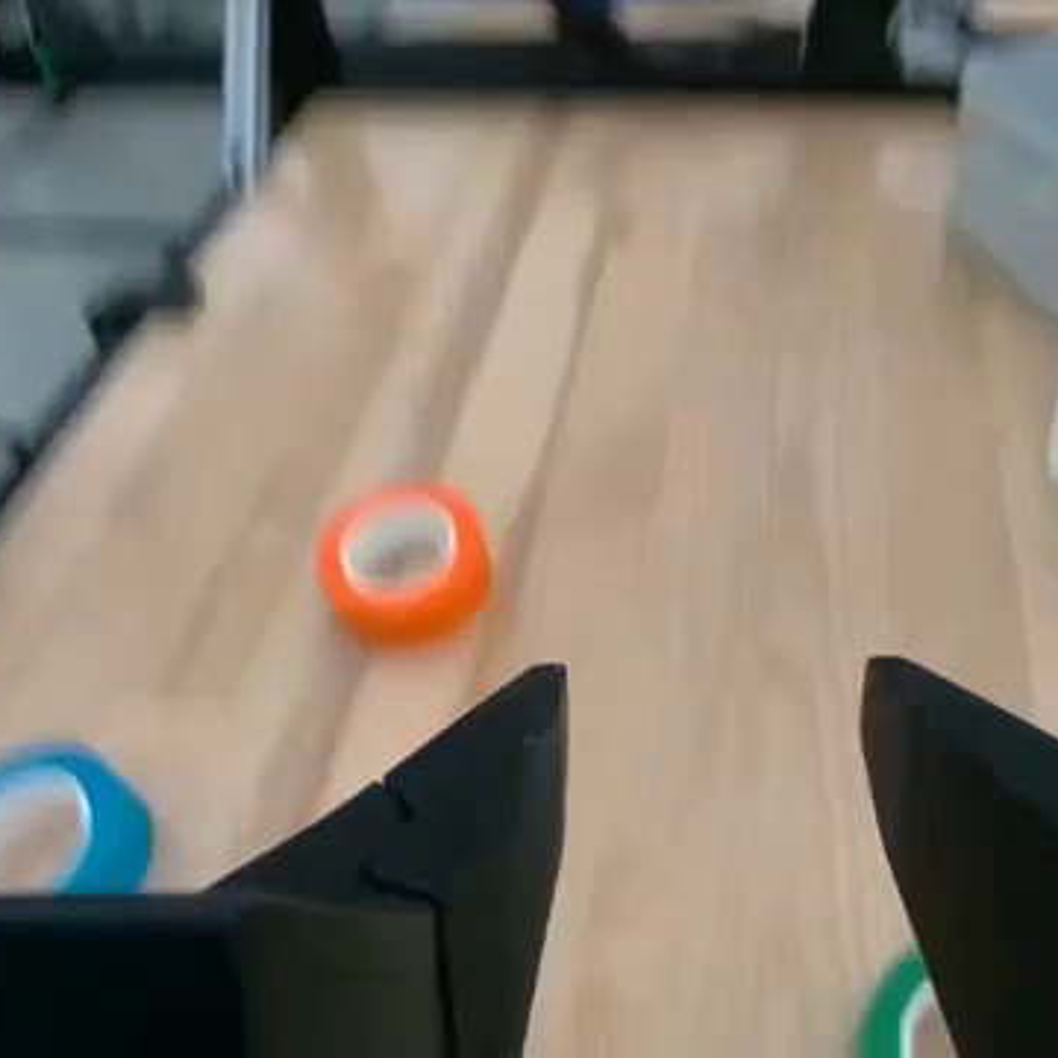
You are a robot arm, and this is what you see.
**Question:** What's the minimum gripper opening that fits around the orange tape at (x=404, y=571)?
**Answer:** About 6 cm.

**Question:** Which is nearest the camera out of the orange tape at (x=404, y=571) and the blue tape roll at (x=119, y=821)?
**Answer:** The blue tape roll.

